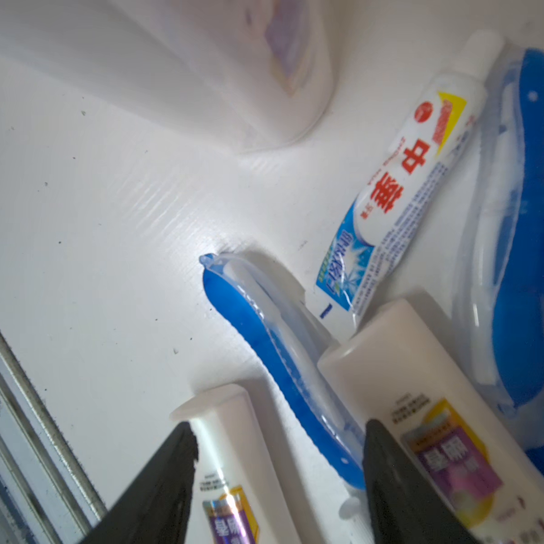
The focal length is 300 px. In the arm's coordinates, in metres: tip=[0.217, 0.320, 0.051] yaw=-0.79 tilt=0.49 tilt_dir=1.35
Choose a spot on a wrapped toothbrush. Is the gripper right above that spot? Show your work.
Wrapped toothbrush: pixel (269, 330)
Going straight down, the gripper lands at: (295, 396)
Error right in the picture ≈ -0.011 m
Error up in the picture ≈ 0.025 m
Picture right, in the arm's axes = (cos(yaw), sin(yaw)) = (cos(-0.79), sin(-0.79)) = (0.704, -0.710)
Picture up, in the arm's axes = (-sin(yaw), cos(yaw)) = (0.710, 0.704)
Move = error right × picture right + error up × picture up = -0.011 × (0.704, -0.710) + 0.025 × (0.710, 0.704) = (0.010, 0.025) m
New position = tip + move = (0.217, 0.320) + (0.010, 0.025) = (0.227, 0.345) m
Length of the move = √(0.010² + 0.025²) = 0.027 m
Lined up (within 0.02 m)? 0.027 ≥ 0.02, so no
